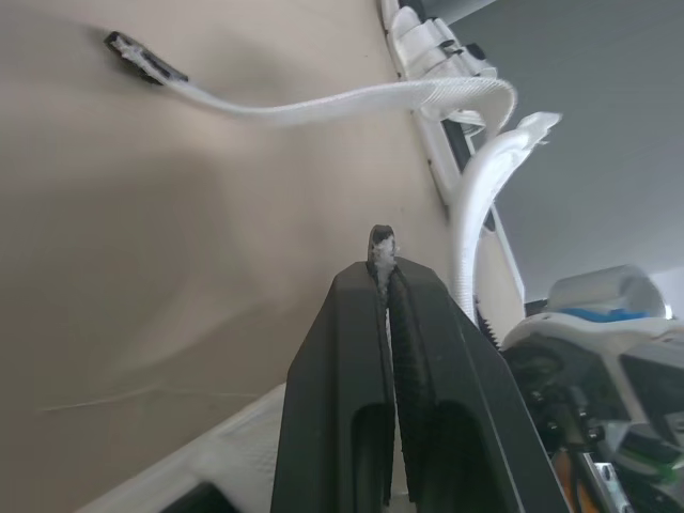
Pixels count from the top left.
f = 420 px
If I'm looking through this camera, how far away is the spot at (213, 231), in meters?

In camera coordinates, the spot at (213, 231) has a depth of 0.136 m.

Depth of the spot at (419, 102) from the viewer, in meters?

The spot at (419, 102) sits 0.121 m from the camera.

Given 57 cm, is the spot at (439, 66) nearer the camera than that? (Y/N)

Y

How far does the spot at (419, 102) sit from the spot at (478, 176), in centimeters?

Straight-line distance, the spot at (478, 176) to the spot at (419, 102): 2.8 cm.

